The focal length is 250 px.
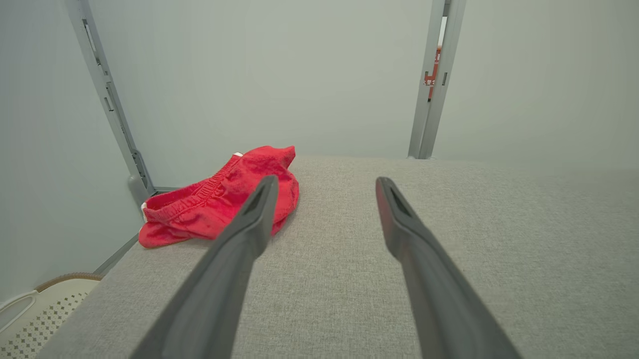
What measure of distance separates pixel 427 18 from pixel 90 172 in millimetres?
913

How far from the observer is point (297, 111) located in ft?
2.486

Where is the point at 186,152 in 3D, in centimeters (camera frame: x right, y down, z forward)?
(-47.8, -7.3, 85.9)

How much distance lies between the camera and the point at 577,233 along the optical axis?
0.280 meters

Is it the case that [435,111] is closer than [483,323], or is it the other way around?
[483,323]

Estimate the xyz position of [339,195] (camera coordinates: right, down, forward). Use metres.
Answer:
(0.029, 0.034, 0.360)

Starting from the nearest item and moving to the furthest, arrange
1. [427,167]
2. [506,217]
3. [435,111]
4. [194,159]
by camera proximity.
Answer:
[506,217] < [427,167] < [435,111] < [194,159]

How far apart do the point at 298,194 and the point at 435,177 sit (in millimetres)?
231

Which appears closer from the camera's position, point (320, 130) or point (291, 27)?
point (291, 27)

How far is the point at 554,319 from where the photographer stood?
19.9 cm

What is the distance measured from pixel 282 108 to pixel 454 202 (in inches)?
22.52

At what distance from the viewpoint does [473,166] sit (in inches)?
17.78

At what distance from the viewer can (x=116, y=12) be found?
66.0 centimetres

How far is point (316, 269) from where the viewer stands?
0.250m

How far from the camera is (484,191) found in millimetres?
364

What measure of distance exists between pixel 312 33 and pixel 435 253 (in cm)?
71.3

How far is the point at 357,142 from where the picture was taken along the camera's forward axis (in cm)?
78.8

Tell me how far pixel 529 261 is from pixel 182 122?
92.2 centimetres

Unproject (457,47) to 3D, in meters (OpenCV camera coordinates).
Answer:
(0.365, -0.337, 0.638)

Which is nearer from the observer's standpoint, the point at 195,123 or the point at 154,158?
the point at 195,123

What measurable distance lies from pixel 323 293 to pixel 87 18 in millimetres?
981

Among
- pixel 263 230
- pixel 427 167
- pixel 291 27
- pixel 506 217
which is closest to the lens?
pixel 263 230

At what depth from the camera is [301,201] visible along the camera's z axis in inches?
13.89
